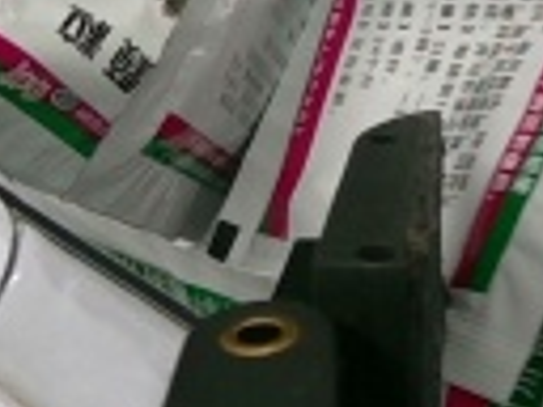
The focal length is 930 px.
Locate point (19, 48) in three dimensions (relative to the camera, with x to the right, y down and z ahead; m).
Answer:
(-0.035, -0.022, 0.140)

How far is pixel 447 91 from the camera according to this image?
5.22 inches

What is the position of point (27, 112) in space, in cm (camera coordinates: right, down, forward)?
(-3.5, -1.4, 14.6)

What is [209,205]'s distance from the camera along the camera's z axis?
0.15 metres

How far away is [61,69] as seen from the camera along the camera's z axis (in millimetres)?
145

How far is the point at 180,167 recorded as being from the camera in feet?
0.47

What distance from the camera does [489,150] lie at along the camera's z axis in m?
0.12

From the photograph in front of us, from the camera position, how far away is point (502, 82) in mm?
126

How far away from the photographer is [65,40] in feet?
0.47

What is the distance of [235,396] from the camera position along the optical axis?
0.211 ft

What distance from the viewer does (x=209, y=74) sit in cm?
14.0
